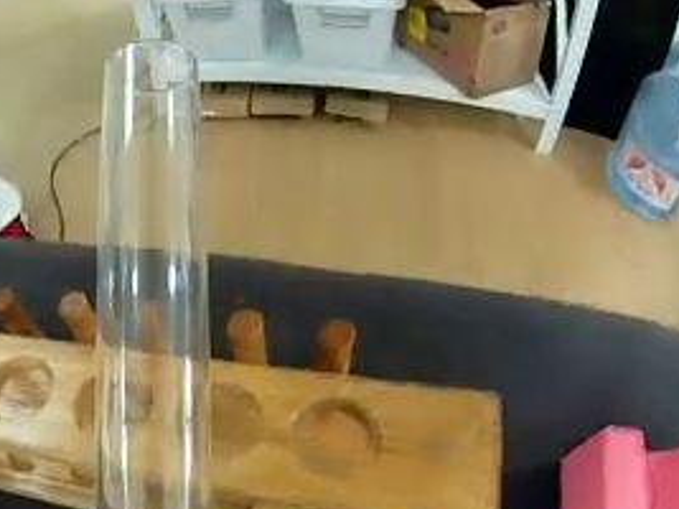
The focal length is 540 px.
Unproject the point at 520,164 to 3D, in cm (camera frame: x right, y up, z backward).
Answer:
(53.7, 27.5, -150.2)

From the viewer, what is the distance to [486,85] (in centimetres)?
138.6

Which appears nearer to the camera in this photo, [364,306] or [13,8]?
[364,306]

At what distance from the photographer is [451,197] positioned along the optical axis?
4.570ft

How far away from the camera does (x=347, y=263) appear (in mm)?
1238

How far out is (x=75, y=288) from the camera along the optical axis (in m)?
0.249

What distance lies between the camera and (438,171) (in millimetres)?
1445

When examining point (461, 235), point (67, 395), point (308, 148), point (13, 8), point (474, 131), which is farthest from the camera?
point (13, 8)

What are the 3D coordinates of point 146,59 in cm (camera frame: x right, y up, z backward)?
(-4.7, 5.4, -13.1)

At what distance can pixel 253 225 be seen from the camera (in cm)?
128.9

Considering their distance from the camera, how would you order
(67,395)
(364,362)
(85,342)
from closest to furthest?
(67,395)
(85,342)
(364,362)

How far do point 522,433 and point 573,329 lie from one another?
0.223 feet

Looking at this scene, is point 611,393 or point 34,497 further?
point 611,393

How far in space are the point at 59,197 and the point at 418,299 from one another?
1367mm

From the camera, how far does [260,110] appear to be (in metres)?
1.500

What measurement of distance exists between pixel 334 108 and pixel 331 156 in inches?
6.44

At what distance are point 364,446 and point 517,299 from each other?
16.5cm

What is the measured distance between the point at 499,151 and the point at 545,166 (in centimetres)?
14.5

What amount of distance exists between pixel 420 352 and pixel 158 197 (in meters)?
0.161

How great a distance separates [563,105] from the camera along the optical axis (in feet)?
4.639

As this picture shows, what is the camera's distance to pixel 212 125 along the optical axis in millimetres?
1504

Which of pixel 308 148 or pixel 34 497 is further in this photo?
pixel 308 148

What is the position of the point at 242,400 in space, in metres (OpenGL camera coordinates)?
(-0.025, -0.038, -0.136)
